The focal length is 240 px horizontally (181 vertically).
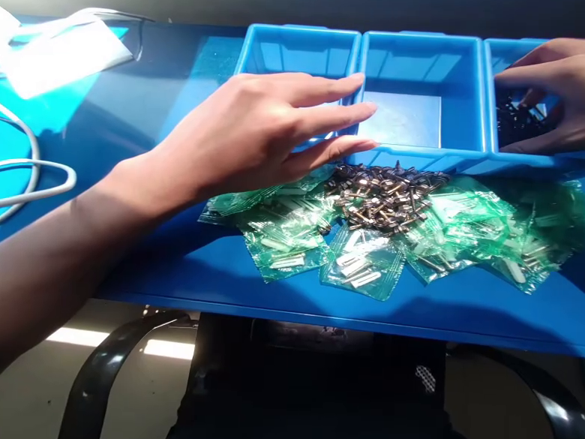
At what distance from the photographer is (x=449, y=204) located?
182 millimetres

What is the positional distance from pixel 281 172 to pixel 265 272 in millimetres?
106

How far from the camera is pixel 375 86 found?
0.228 m

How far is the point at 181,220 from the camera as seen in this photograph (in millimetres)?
204

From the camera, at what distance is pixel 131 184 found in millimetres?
142

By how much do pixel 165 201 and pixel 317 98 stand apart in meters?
0.123

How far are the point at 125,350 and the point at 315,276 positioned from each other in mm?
283

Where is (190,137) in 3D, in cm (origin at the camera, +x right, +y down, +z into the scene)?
(-5.7, -6.1, 13.1)

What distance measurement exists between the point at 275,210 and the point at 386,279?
0.112 metres

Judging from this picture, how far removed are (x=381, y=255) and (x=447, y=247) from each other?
53 millimetres

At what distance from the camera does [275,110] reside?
0.107 metres

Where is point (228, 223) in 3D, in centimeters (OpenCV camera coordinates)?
(-5.4, 0.4, 20.4)

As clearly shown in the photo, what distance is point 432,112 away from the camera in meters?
0.217

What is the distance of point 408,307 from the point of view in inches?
7.31

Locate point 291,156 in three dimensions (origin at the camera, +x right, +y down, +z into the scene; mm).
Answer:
(-1, -52, 143)

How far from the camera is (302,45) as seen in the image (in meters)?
0.197

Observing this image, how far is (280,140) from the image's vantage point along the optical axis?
11.6cm
